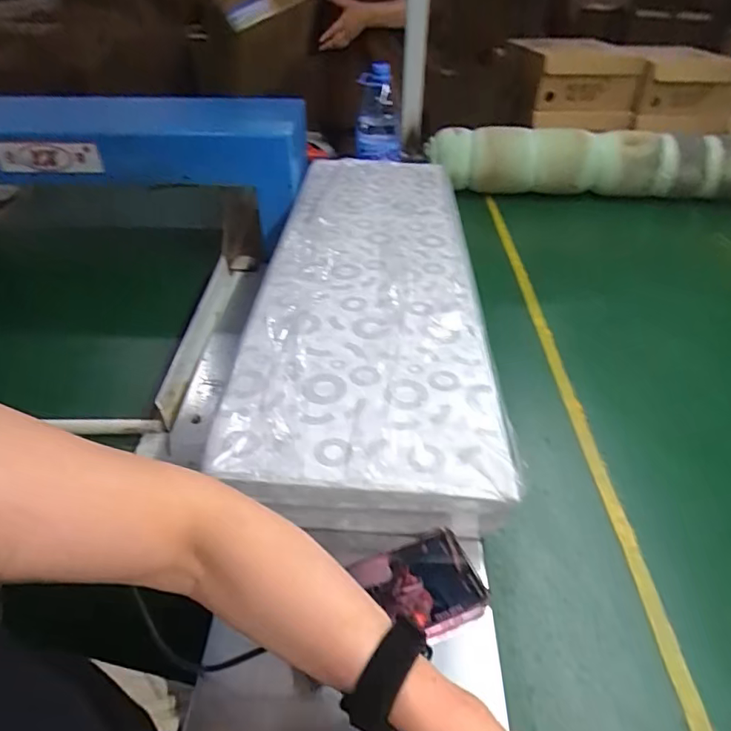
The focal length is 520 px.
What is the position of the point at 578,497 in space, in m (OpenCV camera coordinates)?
(0.236, 0.146, 0.581)

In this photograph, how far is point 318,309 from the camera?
27.42 inches

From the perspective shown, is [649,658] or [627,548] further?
[627,548]

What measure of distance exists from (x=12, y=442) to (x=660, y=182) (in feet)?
4.676

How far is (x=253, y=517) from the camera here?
12.35 inches

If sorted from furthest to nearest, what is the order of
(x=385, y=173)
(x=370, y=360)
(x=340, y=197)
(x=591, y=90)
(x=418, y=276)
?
1. (x=591, y=90)
2. (x=385, y=173)
3. (x=340, y=197)
4. (x=418, y=276)
5. (x=370, y=360)

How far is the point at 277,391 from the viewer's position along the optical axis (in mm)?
564

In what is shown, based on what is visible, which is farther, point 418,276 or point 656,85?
point 656,85

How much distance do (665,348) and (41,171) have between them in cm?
116.3

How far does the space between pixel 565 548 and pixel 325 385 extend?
30.2 cm

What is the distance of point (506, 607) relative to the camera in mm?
488

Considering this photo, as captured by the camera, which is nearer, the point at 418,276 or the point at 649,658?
the point at 649,658

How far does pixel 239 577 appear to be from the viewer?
30.1cm

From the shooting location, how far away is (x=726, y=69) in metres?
1.673

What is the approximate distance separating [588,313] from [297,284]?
0.506m

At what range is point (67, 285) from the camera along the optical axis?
130.5 centimetres

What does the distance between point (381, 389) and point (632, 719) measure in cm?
35.8

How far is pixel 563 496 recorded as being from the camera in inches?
22.97

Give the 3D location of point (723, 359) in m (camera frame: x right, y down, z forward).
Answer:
(0.541, -0.010, 0.790)

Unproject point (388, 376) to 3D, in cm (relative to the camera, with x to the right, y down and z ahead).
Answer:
(2.6, 1.2, 59.4)

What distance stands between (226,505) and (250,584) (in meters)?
0.047

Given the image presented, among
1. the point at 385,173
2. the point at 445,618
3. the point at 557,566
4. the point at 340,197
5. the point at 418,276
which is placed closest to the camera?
the point at 445,618

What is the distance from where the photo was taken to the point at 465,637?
1.530 ft
